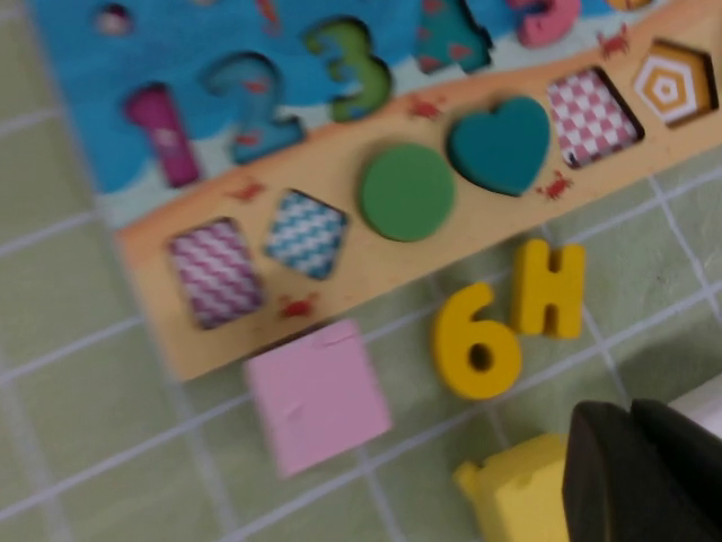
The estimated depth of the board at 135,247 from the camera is twenty-five centimetres.
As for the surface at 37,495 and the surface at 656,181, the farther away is the surface at 656,181.
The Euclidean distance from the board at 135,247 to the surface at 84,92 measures six centimetres.
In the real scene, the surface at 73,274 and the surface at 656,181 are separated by twenty-three centimetres, point to point.
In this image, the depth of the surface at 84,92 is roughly twenty-six centimetres.
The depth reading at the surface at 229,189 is twenty-five centimetres.
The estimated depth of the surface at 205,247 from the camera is twenty-five centimetres.
